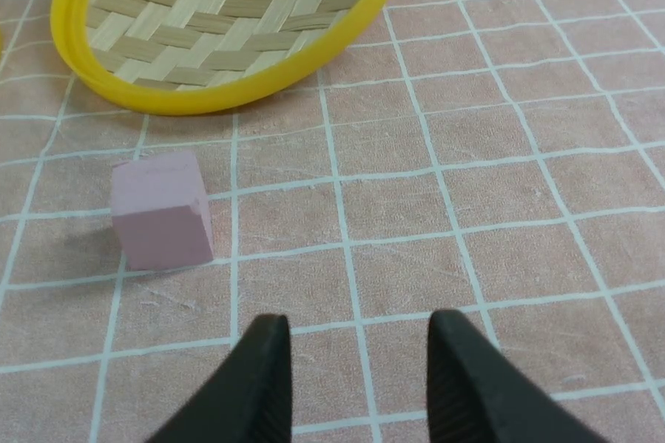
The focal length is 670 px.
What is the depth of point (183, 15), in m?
0.42
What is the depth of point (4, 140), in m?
0.35
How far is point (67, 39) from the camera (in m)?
0.40
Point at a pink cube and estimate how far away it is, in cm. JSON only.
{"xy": [157, 188], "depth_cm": 26.7}
